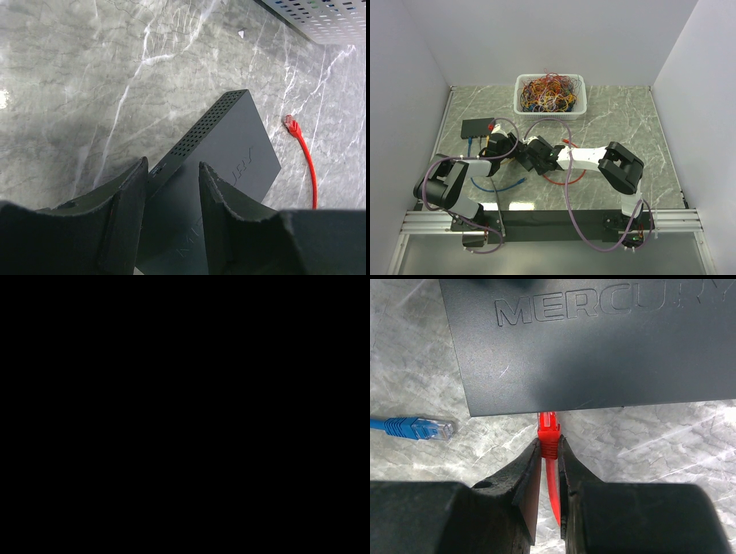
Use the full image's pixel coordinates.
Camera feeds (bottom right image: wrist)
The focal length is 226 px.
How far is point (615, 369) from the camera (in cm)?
10.8
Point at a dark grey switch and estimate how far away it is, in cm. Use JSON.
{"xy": [598, 342], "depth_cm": 10.5}
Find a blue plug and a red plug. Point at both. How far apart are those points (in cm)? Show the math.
Blue plug: pixel (425, 428), depth ≈ 14.3 cm
Red plug: pixel (548, 429), depth ≈ 13.9 cm
Difference across the image ≈ 7.9 cm
Depth difference = 14.3 - 13.9 = 0.4 cm
Distance = sqrt(difference across the image^2 + depth difference^2) = sqrt(7.9^2 + 0.4^2) = 7.9 cm
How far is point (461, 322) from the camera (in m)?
0.108
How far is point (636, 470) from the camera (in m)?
0.155
